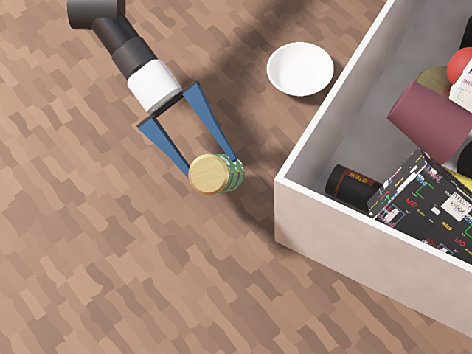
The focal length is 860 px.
Which one's nearer, the bowl seen at [300, 68] or the can seen at [215, 174]?
(A) the can
(B) the bowl
A
depth from camera for pixel [42, 81]
(A) 200.9 cm
(B) 137.3 cm
(C) 64.1 cm
(D) 93.8 cm
B
What depth would a depth sensor at the camera report for the bottle seen at [351, 187]?
(A) 119.6 cm
(B) 240.5 cm
(C) 483.9 cm
A
Measured from the camera, is pixel [127, 173] farther than pixel [379, 248]?
(A) No
(B) Yes
B
What is the depth value of the cup seen at [431, 121]?
(A) 242.6 cm
(B) 114.5 cm
(C) 54.1 cm
B
